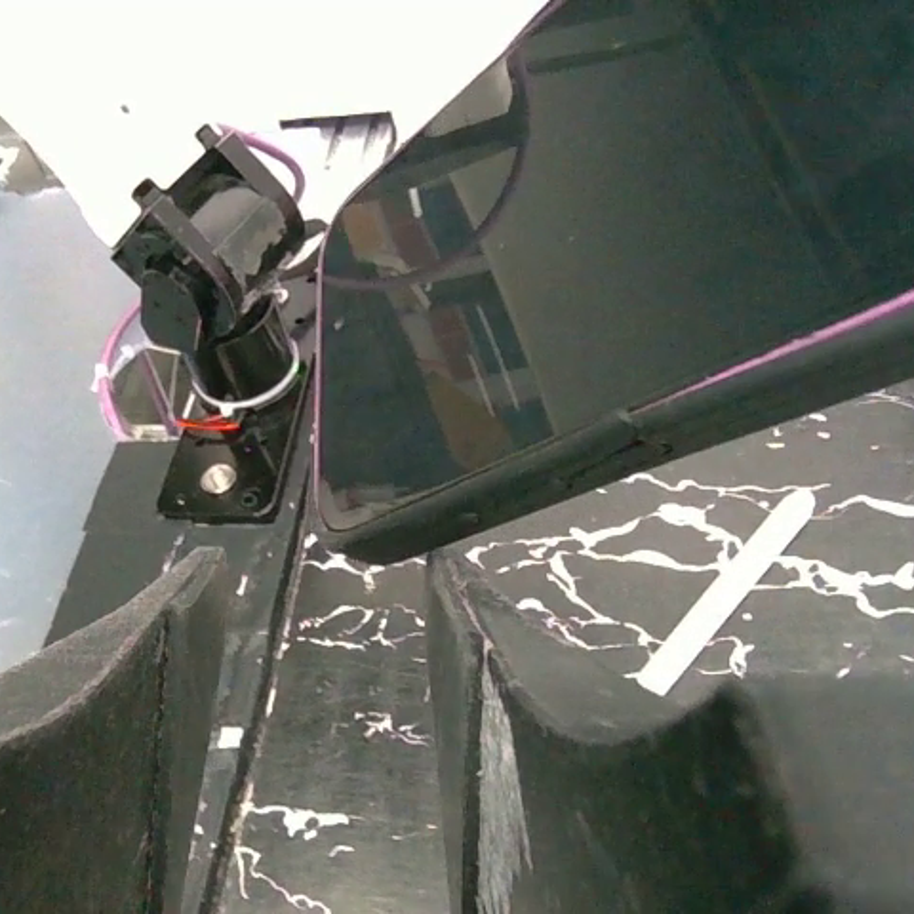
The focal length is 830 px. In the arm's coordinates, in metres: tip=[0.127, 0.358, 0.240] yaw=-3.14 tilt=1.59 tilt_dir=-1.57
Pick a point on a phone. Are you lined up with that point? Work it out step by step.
Phone: pixel (747, 204)
Spot straight below the gripper: (451, 888)
Error right in the image ≈ 0.063 m
Error up in the image ≈ -0.003 m
Image right, in the arm's axes = (cos(yaw), sin(yaw)) = (cos(-3.14), sin(-3.14)) = (-1.000, -0.002)
Image up, in the arm's axes = (-sin(yaw), cos(yaw)) = (0.002, -1.000)
Move = error right × image right + error up × image up = 0.063 × (-1.000, -0.002) + (-0.003) × (0.002, -1.000) = (-0.063, 0.003) m
New position = tip + move = (0.127, 0.358) + (-0.063, 0.003) = (0.064, 0.361) m
Length of the move = √((-0.063)² + 0.003²) = 0.063 m
Lined up (within 0.02 m)? 0.063 ≥ 0.02, so no
